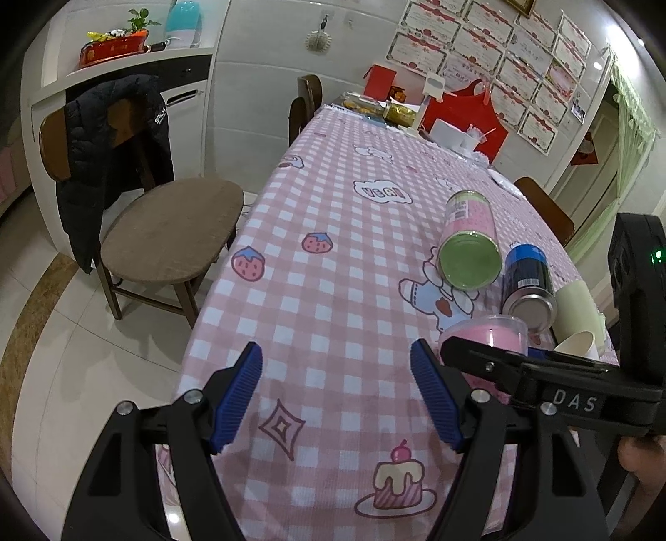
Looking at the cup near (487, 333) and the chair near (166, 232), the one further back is the chair.
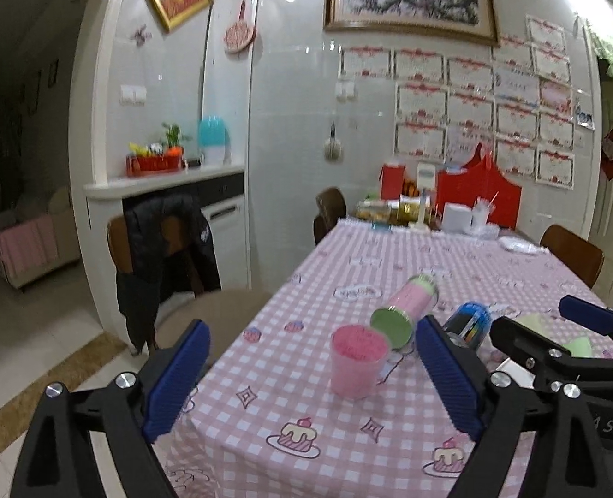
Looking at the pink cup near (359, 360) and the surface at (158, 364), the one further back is the pink cup near (359, 360).
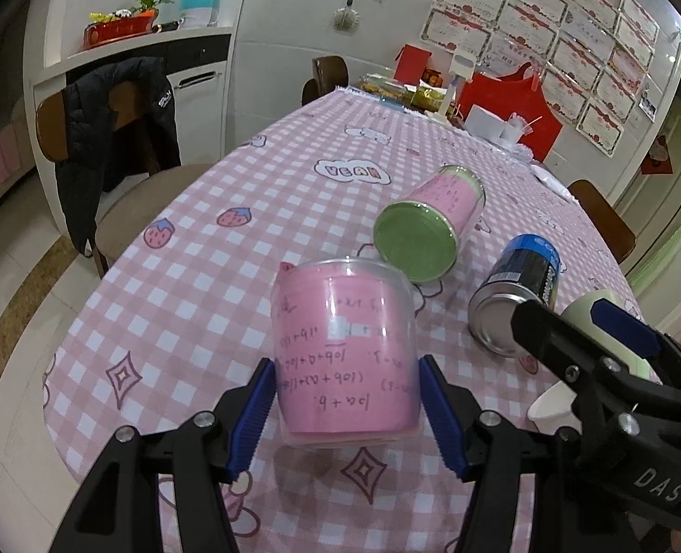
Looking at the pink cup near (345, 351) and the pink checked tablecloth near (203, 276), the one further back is the pink checked tablecloth.
